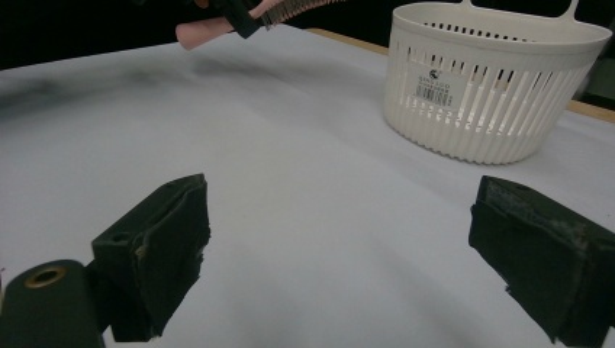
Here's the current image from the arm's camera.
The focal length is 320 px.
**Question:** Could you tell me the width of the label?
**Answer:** The breadth of the label is about 1.0 inches.

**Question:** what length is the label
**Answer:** Measured end to end, the label is approximately 1.8 inches.

